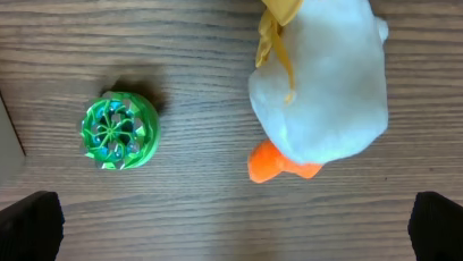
How far are the fingers' ends from the yellowish-white toy at (318, 94) in inches?

approximately 3.8 inches

How far are the fingers' ends from the green round toy at (121, 126) in inches?

approximately 6.2 inches

